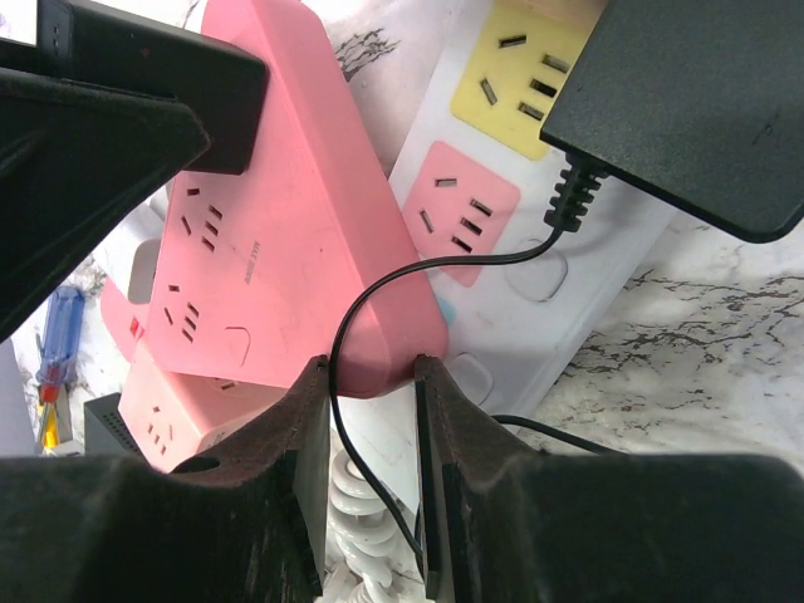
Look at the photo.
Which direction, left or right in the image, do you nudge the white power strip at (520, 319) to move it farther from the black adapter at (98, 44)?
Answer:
right
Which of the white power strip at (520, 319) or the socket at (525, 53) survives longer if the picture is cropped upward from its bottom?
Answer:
the socket
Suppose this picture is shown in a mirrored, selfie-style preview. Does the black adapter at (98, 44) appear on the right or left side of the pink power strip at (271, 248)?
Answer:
right
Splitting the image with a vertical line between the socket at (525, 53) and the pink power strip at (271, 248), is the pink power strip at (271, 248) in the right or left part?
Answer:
left
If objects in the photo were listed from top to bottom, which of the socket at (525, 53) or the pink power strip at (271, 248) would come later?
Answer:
the pink power strip
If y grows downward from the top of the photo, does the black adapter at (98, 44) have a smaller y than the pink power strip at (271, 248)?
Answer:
yes
